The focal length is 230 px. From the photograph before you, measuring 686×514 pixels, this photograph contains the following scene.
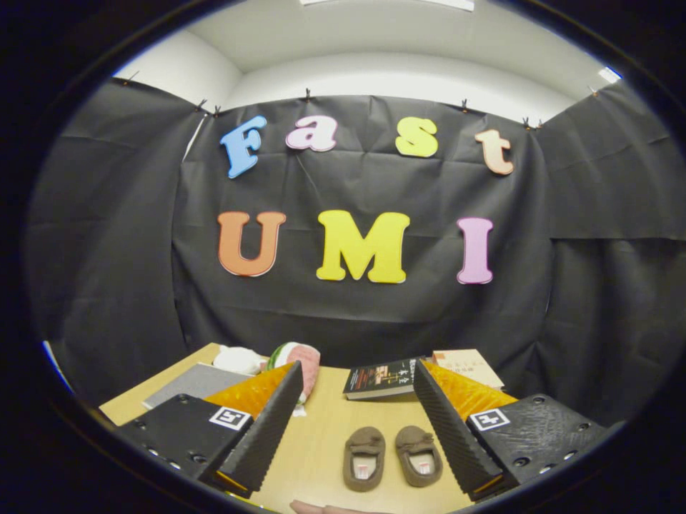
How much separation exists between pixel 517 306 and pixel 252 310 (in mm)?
1156

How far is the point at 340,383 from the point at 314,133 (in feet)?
3.96

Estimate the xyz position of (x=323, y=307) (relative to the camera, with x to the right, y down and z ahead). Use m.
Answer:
(-0.082, 0.232, 0.910)

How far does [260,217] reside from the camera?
98.0cm

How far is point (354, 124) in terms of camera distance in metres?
0.92

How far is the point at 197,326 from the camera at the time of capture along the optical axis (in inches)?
38.06

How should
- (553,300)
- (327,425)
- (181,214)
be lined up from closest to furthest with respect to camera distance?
(327,425) < (553,300) < (181,214)

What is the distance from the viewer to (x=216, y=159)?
101.9 cm

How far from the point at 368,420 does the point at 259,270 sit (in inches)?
30.89

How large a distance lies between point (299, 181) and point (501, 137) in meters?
1.02

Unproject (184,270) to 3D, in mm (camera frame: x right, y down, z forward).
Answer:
(-829, 72, 979)

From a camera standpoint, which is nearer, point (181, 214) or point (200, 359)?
point (200, 359)

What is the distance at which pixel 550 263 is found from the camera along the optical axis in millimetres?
698

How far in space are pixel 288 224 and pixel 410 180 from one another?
552 mm

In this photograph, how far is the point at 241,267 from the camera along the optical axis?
97.2 centimetres

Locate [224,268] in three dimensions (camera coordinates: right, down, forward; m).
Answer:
(-0.564, 0.060, 0.982)

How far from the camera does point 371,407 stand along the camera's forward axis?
1.711 feet

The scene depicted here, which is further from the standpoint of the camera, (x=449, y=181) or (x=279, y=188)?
(x=279, y=188)

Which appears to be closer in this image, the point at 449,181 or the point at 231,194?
the point at 449,181

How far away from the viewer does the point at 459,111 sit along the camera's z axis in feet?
2.77

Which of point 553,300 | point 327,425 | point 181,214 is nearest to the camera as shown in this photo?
point 327,425

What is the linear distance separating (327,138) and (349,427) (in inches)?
49.01

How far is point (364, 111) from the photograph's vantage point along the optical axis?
91.7 centimetres
